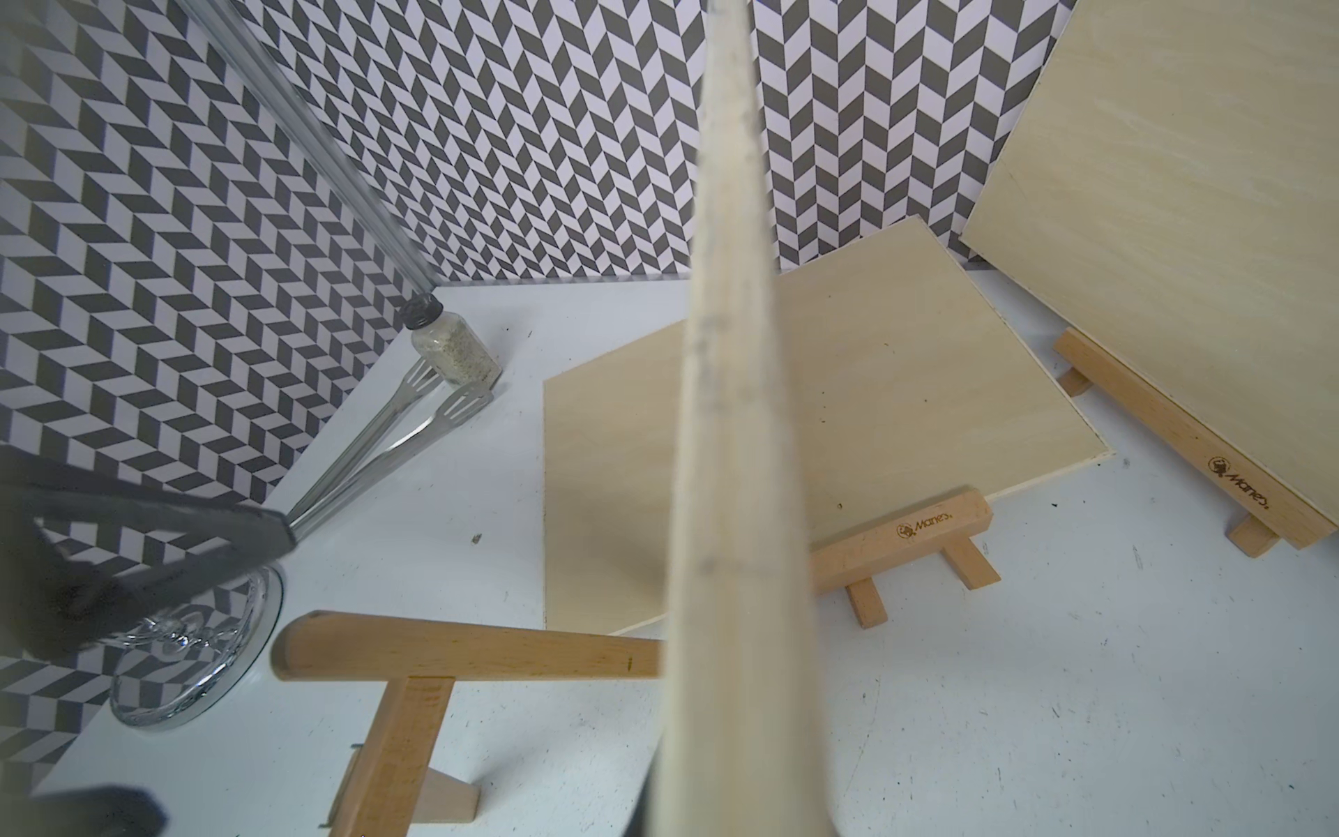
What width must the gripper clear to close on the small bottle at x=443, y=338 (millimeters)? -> 62
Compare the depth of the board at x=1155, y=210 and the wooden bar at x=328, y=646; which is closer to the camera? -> wooden bar
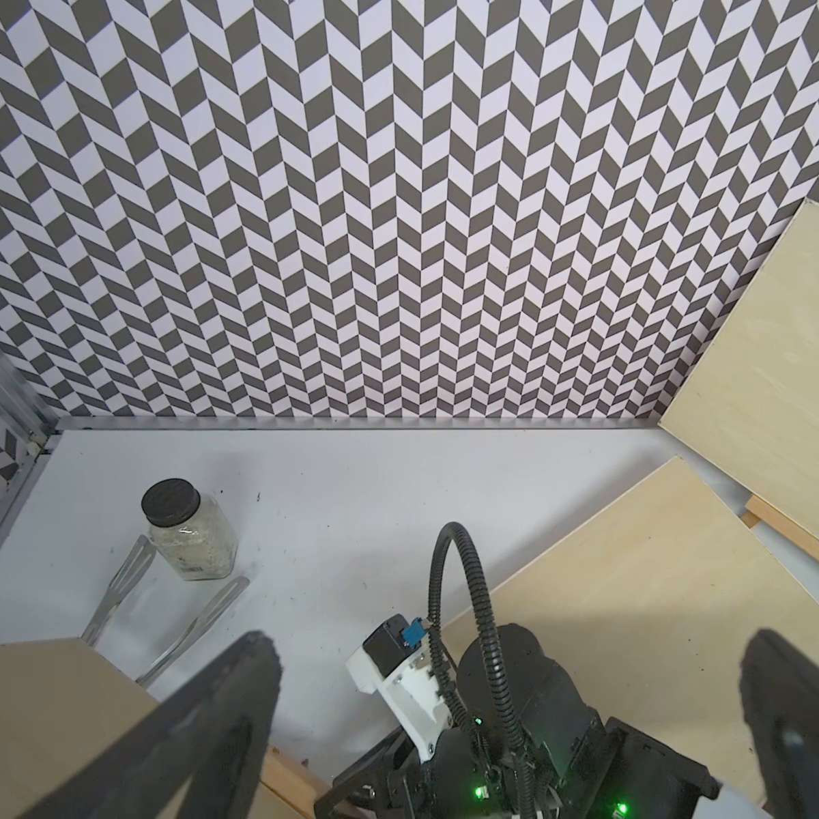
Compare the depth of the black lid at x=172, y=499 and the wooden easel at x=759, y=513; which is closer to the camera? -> black lid
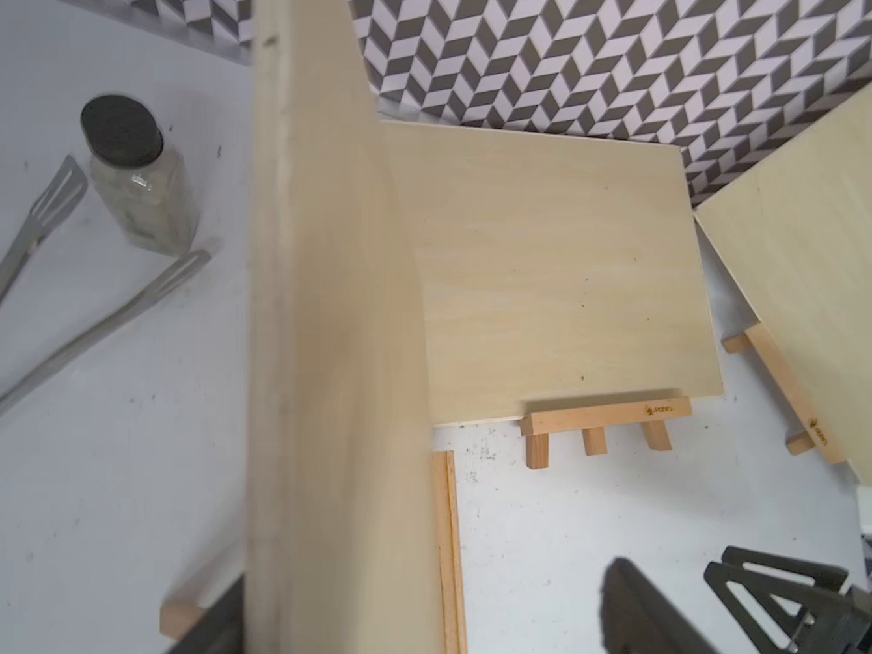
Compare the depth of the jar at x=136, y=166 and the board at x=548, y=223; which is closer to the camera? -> jar
